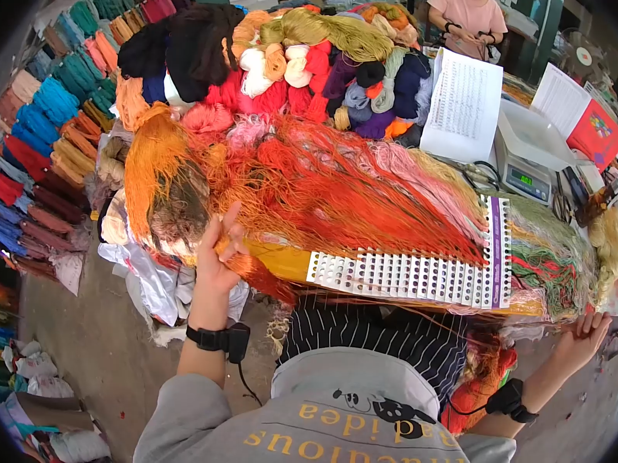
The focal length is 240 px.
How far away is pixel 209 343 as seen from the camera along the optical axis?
0.33 metres

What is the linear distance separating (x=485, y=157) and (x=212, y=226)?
691mm

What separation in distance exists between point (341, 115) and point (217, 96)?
1.046 ft

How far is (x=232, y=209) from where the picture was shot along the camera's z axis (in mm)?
400

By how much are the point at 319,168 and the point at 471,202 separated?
1.142ft

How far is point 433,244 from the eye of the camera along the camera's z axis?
425 mm

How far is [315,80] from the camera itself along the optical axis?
0.46 m

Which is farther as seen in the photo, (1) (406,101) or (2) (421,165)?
(2) (421,165)

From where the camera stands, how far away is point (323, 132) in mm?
524

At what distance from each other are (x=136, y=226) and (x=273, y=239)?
0.38 metres

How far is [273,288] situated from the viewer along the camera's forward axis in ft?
1.74

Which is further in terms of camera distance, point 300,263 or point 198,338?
point 300,263

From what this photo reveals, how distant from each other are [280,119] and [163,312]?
3.030 ft

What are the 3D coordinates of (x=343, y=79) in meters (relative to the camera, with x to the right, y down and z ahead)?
(0.075, -0.344, 0.453)

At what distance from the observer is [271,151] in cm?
51.5

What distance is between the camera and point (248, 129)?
53.6cm

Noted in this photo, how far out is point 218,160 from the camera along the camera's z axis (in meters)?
0.54

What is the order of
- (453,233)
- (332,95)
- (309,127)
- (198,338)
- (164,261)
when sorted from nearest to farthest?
(198,338) < (453,233) < (332,95) < (309,127) < (164,261)

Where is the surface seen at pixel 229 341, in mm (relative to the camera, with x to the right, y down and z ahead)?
(-133, 182, 349)

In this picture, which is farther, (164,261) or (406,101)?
(164,261)

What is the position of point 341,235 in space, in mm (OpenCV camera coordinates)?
(65, 8, 471)

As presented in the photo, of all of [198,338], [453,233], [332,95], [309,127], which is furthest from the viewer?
[309,127]

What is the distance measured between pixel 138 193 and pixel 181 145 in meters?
0.16
